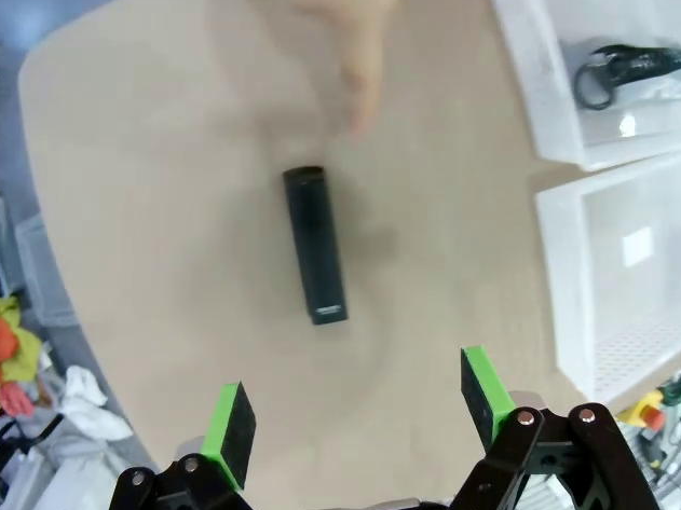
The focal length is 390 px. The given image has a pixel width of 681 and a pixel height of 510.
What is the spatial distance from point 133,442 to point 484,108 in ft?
5.252

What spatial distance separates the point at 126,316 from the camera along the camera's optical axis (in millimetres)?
307

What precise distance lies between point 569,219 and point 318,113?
0.216m

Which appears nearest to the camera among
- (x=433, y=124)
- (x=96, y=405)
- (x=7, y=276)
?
(x=433, y=124)

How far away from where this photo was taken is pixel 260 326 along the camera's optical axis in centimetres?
32.3

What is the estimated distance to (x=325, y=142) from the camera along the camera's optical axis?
0.985 ft

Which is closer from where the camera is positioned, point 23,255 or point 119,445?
point 23,255

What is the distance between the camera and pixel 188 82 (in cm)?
27.7

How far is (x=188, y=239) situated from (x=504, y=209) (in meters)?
0.272

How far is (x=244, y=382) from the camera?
33.1cm

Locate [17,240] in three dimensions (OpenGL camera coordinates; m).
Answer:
(-1.141, 0.054, -1.048)

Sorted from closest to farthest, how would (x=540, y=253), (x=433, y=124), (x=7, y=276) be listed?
1. (x=433, y=124)
2. (x=540, y=253)
3. (x=7, y=276)

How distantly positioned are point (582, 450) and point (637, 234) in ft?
1.290

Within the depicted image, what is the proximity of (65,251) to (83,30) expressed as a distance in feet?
0.658

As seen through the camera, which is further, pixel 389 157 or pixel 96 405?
pixel 96 405

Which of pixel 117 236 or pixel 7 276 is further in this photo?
pixel 7 276

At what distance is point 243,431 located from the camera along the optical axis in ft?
0.388

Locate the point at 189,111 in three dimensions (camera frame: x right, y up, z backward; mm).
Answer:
(-120, 114, -282)

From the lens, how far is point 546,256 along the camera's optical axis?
0.341 m

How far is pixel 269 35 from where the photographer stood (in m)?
0.277

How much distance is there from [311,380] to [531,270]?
0.753 feet

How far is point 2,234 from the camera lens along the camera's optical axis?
1.023 meters

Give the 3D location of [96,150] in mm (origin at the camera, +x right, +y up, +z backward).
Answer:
(-205, 89, -277)
